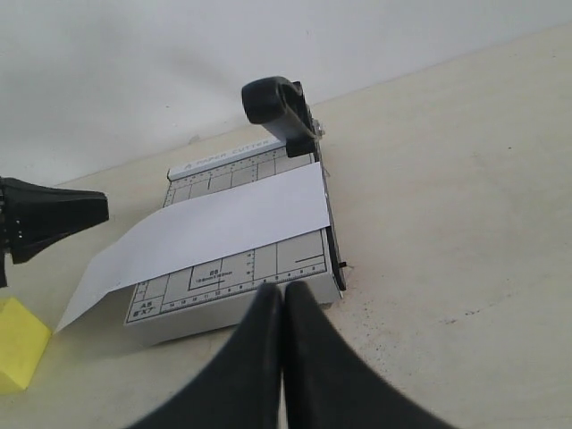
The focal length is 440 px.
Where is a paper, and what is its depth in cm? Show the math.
Pixel: (201, 230)
Endpoints: (80, 281), (322, 187)
Size in the image = sqrt((322 - 80)**2 + (281 - 187)**2) = 260 px
Real size ~ 25.3 cm
Depth = focal length * real size / size in the image = 440 * 25.3 / 260 = 42.8 cm
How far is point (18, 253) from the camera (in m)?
0.289
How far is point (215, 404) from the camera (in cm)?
6.5
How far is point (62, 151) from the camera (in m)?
0.665
